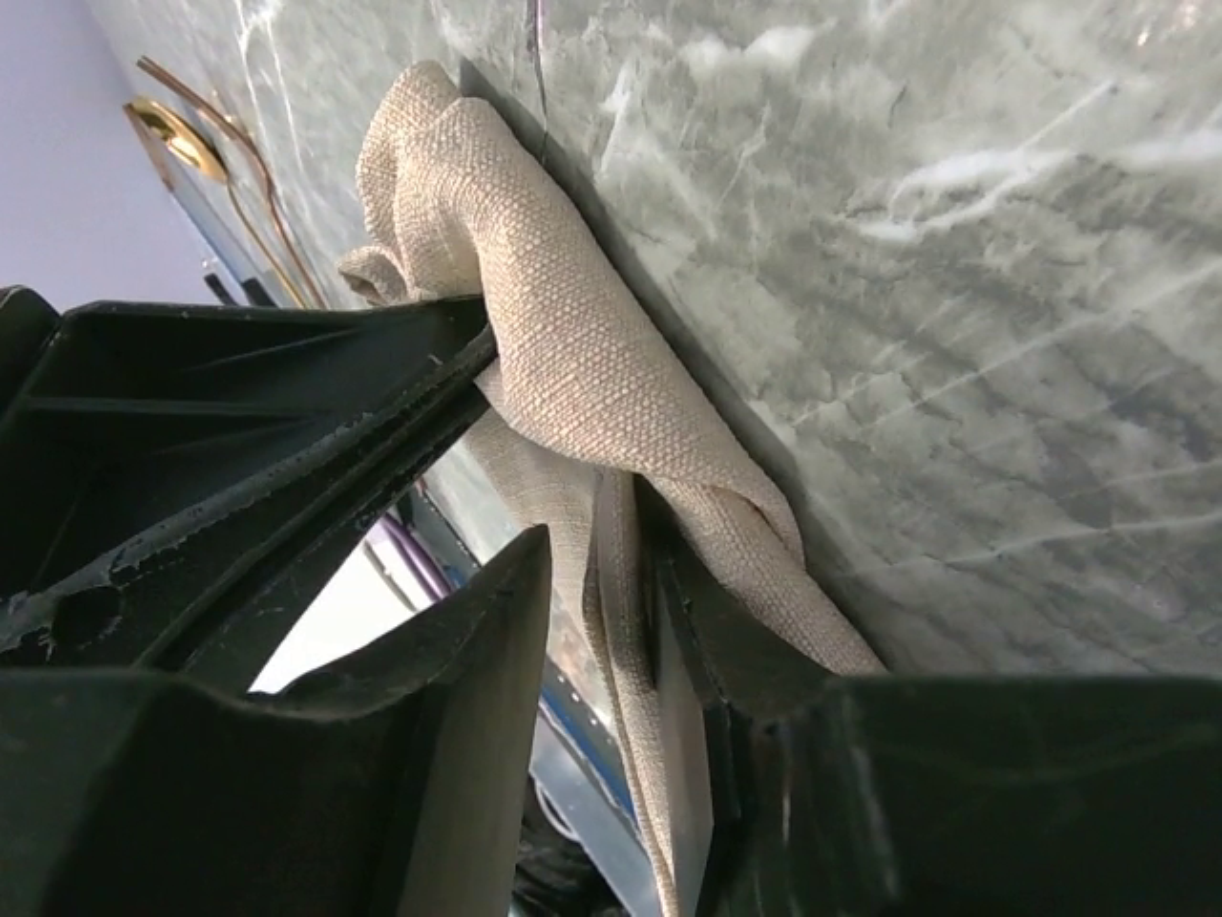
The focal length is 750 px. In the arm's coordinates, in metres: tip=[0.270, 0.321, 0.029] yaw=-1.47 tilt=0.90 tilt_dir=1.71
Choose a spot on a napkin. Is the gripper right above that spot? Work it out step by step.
Napkin: pixel (575, 365)
Where the gripper would land: (658, 507)
Gap right in the image ≈ -0.002 m
Gap up in the image ≈ 0.049 m
Image right, in the arm's axes = (cos(yaw), sin(yaw)) = (cos(-1.47), sin(-1.47)) = (0.101, -0.995)
Image up, in the arm's axes = (-sin(yaw), cos(yaw)) = (0.995, 0.101)
Move = gap right × image right + gap up × image up = -0.002 × (0.101, -0.995) + 0.049 × (0.995, 0.101) = (0.049, 0.007) m
Target = tip + move = (0.270, 0.321) + (0.049, 0.007) = (0.319, 0.328) m
Length of the move = √(0.049² + 0.007²) = 0.049 m
Lined up (within 0.02 m)? 0.049 ≥ 0.02, so no
